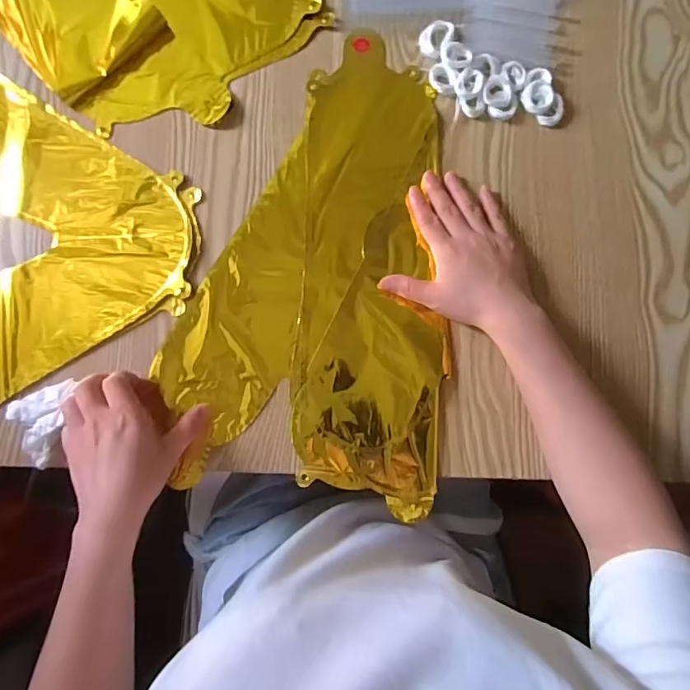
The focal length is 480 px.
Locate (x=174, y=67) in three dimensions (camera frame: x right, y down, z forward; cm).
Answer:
(-16.6, -27.1, 46.5)

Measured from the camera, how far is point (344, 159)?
1.480 ft

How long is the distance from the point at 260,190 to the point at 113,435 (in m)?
0.25

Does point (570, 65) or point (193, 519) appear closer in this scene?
point (570, 65)

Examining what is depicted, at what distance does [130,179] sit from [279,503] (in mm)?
372

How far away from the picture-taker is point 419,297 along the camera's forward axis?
0.42 meters

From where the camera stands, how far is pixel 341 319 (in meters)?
0.43

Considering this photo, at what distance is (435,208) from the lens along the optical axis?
43.4 centimetres

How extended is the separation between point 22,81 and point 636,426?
2.192 ft

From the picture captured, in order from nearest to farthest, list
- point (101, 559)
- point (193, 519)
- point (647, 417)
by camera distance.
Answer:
point (101, 559), point (647, 417), point (193, 519)

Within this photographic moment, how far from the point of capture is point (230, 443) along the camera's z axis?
428 mm

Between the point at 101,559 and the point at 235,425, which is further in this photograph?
the point at 235,425

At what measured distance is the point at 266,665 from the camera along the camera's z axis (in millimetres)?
242

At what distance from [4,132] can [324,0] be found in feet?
1.09

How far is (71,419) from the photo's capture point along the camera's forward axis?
0.39 m

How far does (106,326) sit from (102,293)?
31mm

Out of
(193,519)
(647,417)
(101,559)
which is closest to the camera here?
(101,559)

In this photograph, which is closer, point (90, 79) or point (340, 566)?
point (340, 566)

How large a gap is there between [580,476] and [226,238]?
0.37 meters

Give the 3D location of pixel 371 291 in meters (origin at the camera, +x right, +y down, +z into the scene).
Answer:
(0.025, -0.050, 0.439)

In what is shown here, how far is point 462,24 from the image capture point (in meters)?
0.46

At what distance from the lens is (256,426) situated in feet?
1.41

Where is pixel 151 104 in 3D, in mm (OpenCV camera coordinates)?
(-188, -233, 461)
